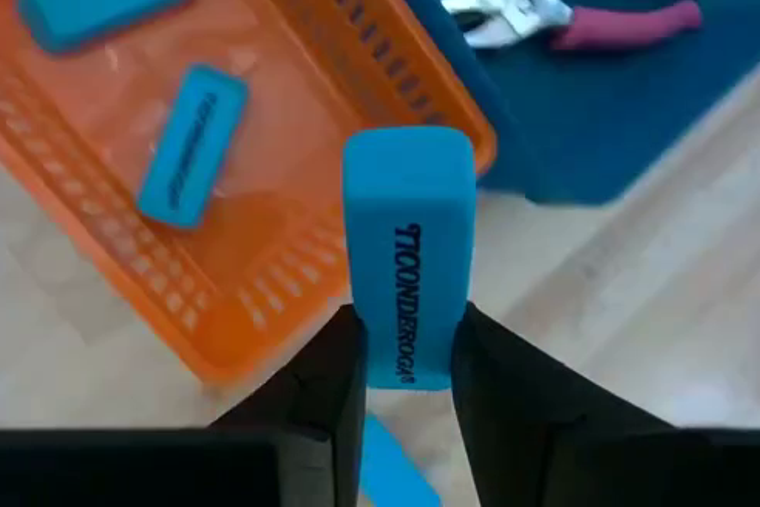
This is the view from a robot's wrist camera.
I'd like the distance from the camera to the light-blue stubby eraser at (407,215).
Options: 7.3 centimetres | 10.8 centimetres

7.3 centimetres

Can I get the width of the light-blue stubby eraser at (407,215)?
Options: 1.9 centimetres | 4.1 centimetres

1.9 centimetres

